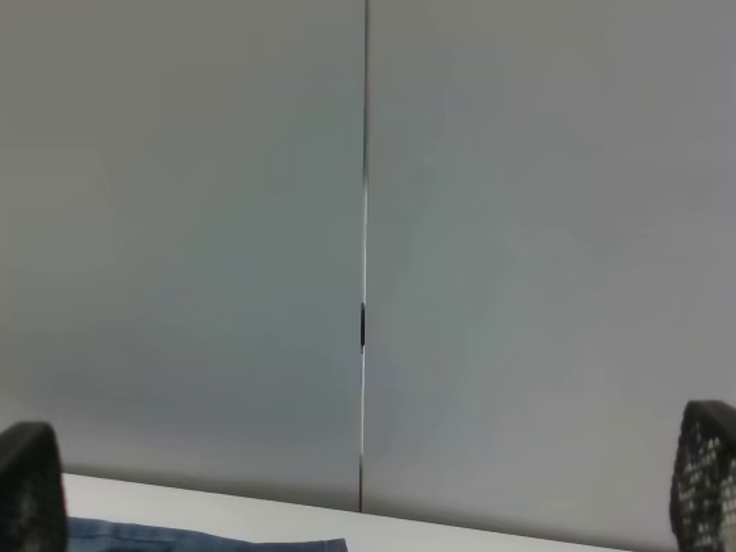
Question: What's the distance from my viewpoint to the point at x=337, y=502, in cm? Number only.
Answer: 76.7

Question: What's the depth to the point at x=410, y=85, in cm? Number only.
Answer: 51.7

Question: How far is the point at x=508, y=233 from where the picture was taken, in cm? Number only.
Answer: 57.2

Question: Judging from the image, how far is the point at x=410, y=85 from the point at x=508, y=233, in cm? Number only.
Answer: 12.9

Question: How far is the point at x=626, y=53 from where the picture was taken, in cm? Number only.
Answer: 48.8

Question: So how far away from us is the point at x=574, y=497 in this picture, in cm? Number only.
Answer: 71.3

